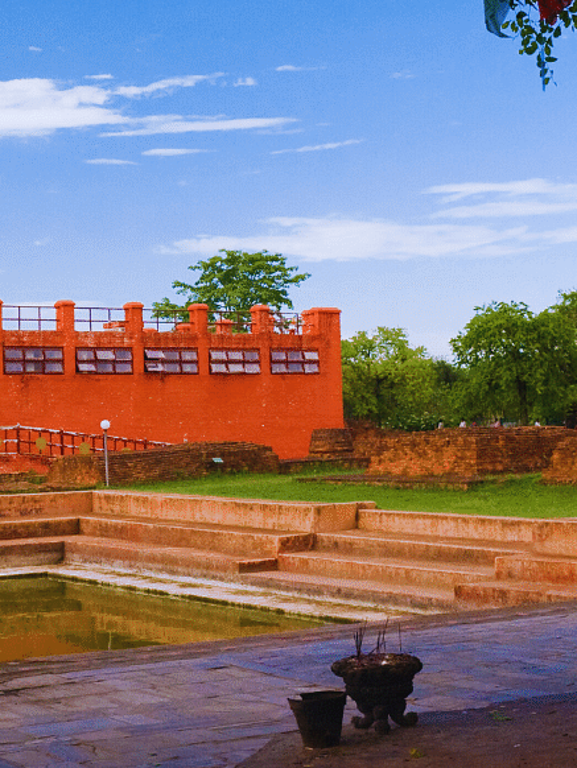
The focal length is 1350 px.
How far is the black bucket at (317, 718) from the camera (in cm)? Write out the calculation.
Endpoints: (287, 697), (347, 697)
Actual size: about 26.1 cm
Size in pixels = 347 - 287 = 60 px
Depth = focal length * actual size / size in pixels = 1350 * 26.1 / 60 = 587.2 cm
